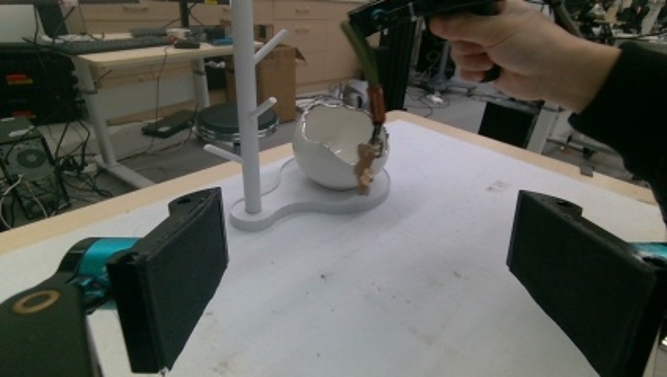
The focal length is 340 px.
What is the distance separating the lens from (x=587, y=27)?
2146mm

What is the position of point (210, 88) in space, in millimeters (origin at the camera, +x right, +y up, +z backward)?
(-933, 755, -2567)

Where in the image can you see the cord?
(378, 101)

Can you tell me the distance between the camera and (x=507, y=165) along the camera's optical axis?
0.629 meters

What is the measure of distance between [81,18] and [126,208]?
2.227 meters

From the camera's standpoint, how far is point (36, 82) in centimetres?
214.4

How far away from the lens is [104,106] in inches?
68.06

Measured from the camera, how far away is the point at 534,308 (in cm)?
33.7

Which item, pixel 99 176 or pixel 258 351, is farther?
pixel 99 176

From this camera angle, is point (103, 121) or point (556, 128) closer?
point (103, 121)

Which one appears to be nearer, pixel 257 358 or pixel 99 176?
pixel 257 358

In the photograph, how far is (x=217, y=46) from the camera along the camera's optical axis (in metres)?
1.532

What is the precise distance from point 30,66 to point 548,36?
9.217 ft

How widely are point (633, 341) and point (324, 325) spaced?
0.895 feet

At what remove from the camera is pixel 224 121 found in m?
1.278

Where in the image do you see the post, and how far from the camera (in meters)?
(246, 102), 0.356 meters

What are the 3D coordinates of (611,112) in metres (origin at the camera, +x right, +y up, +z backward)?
(0.226, 0.062, -0.277)

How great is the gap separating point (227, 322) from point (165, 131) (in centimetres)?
213.7

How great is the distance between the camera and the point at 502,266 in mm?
389

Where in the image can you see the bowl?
[335, 150]
